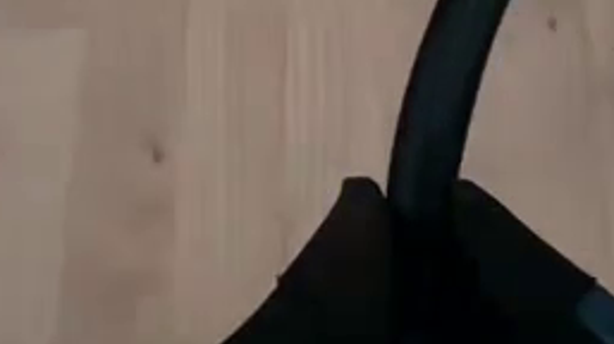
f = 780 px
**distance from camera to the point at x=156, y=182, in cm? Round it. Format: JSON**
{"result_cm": 31}

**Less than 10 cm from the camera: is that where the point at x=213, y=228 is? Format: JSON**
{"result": false}

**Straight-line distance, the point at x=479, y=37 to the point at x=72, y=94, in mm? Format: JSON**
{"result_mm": 256}

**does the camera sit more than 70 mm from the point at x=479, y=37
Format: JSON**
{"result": true}

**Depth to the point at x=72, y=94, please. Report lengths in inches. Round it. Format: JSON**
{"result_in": 13}

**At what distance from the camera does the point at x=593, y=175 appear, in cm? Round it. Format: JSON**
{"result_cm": 31}

